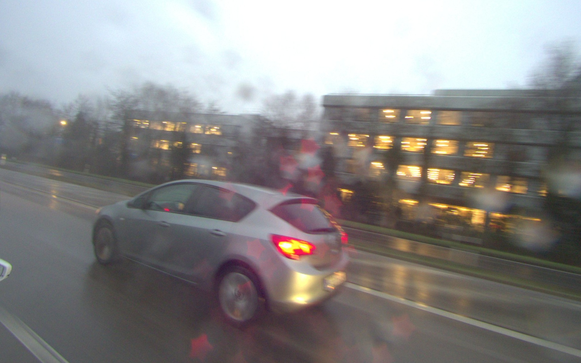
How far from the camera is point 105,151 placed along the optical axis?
37.0 metres

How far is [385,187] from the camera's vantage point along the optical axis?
23.0 m

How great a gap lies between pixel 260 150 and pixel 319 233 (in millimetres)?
27587

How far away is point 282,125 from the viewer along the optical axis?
28.2 metres

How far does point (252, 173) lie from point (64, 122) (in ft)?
48.9

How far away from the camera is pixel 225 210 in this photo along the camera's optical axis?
339cm

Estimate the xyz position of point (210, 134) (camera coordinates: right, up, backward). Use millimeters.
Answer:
(-8989, 5842, -32810)

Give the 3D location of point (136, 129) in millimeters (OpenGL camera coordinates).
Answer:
(-17359, 6449, -33257)

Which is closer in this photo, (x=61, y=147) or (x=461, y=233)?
(x=461, y=233)

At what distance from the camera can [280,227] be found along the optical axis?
2986 mm

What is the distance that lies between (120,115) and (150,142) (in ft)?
14.9

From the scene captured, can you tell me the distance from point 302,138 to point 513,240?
61.1 ft

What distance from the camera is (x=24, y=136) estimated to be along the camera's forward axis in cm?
2083

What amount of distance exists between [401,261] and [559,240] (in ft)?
54.0

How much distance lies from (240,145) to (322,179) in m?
10.6

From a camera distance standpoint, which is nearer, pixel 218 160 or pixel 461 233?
pixel 461 233

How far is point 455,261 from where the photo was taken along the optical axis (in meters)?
10.9

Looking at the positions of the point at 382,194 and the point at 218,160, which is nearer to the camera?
the point at 382,194

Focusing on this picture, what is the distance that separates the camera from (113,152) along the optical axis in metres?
34.6

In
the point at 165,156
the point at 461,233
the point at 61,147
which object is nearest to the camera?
the point at 461,233

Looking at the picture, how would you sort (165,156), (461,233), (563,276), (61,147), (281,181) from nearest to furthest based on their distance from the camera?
(563,276) < (461,233) < (61,147) < (281,181) < (165,156)

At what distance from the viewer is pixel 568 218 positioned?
905 inches

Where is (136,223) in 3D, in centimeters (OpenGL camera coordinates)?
(-211, -44, -407)
